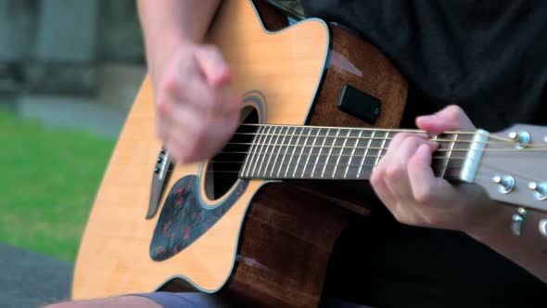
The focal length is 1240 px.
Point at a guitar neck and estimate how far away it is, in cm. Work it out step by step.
Location: (337, 153)
Edges: (247, 153), (467, 151)
Apparent span = √((467 - 247)² + (153 - 151)²) = 220 px
Actual span ≈ 22.4 cm
Depth = focal length × actual span / apparent span = 1240 × 22.4 / 220 = 126.3 cm
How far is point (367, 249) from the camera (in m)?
1.356
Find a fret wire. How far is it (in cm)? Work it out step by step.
Location: (268, 153)
Edges: (260, 173), (275, 126)
Apparent span = √((275 - 260)² + (173 - 126)²) = 49 px
Actual span ≈ 5.4 cm
Depth = focal length × actual span / apparent span = 1240 × 5.4 / 49 = 136.7 cm
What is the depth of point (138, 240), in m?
1.534
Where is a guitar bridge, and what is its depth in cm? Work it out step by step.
Location: (159, 181)
Edges: (149, 218), (165, 149)
Apparent span = √((165 - 149)² + (218 - 149)²) = 71 px
Actual span ≈ 8.8 cm
Depth = focal length × actual span / apparent span = 1240 × 8.8 / 71 = 153.7 cm
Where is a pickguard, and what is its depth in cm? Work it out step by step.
Location: (187, 217)
Edges: (150, 250), (248, 181)
Apparent span = √((248 - 150)² + (250 - 181)²) = 120 px
Actual span ≈ 14.0 cm
Depth = focal length × actual span / apparent span = 1240 × 14.0 / 120 = 144.7 cm
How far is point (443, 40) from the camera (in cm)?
132.1
